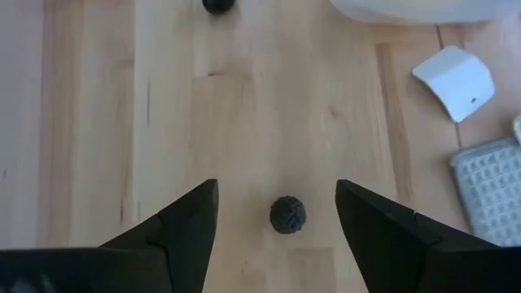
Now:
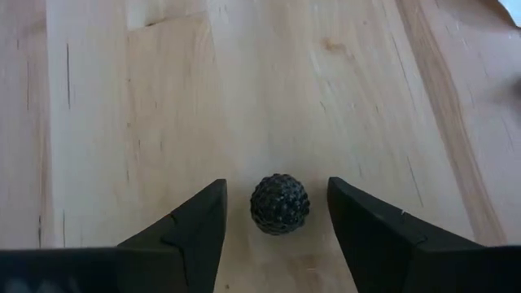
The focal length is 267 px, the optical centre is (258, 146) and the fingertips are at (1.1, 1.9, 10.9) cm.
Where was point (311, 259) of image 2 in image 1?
[302, 251]
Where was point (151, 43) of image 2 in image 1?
[210, 89]
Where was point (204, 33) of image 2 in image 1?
[249, 89]
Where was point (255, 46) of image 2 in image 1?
[282, 104]
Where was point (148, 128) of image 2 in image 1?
[201, 150]
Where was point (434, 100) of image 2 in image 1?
[395, 162]
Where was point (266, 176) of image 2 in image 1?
[281, 196]
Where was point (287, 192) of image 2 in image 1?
[293, 209]
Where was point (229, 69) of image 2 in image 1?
[262, 117]
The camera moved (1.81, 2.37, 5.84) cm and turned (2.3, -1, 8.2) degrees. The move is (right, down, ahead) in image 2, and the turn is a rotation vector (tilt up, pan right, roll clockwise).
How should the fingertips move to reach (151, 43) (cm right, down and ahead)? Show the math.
In image 1: (210, 89)
Lens distortion: small
With the camera's turn undone = (210, 89) rotated by (-2.3, 1, -8.2) degrees = (208, 107)
Parallax in y = 107 - 43 = 64 px
Pixels from centre = 107 - 146 = -39 px
Depth = (focal length · move down - pixels from centre · move ahead) / parallax = (267 · 2.37 - (-39) · 5.84) / 64 = (632.79 - (-227.76)) / 64 = 860.55 / 64 = 13.4 cm
Right of the camera = (x - centre x) · depth / focal length = (151 - 258) · 13.4 / 267 = -5.4 cm
Down from the camera = (y - centre y) · depth / focal length = (43 - 146) · 13.4 / 267 = -5.2 cm
Offset = (right, down, depth) - fingertips = (-5.4, -5.2, 13.4) - (1.1, 1.9, 10.9) = (-6.5, -7.1, 2.5) cm
Between the fingers? no
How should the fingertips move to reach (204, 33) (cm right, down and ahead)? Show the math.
In image 1: (249, 89)
Lens distortion: small
With the camera's turn undone = (249, 89) rotated by (-2.3, 1, -8.2) degrees = (246, 102)
Parallax in y = 102 - 33 = 69 px
Pixels from centre = 102 - 146 = -44 px
Depth = (focal length · move down - pixels from centre · move ahead) / parallax = (267 · 2.37 - (-44) · 5.84) / 69 = (632.79 - (-256.96)) / 69 = 889.75 / 69 = 12.9 cm
Right of the camera = (x - centre x) · depth / focal length = (204 - 258) · 12.9 / 267 = -2.6 cm
Down from the camera = (y - centre y) · depth / focal length = (33 - 146) · 12.9 / 267 = -5.5 cm
Offset = (right, down, depth) - fingertips = (-2.6, -5.5, 12.9) - (1.1, 1.9, 10.9) = (-3.7, -7.4, 2.0) cm
Between the fingers? no
